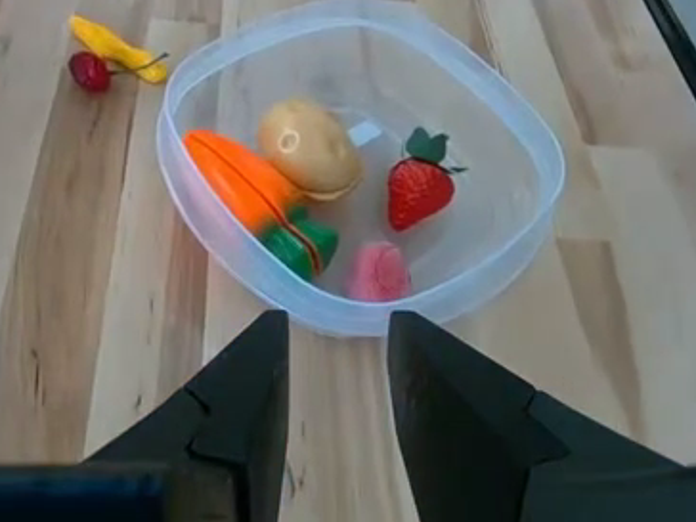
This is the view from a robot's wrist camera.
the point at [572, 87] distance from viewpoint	0.409 m
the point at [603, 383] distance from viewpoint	0.301 m
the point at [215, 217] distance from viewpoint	0.254 m
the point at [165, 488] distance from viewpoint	0.035 m
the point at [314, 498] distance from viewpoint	0.249 m
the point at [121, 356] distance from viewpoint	0.260 m
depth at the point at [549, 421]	0.070 m
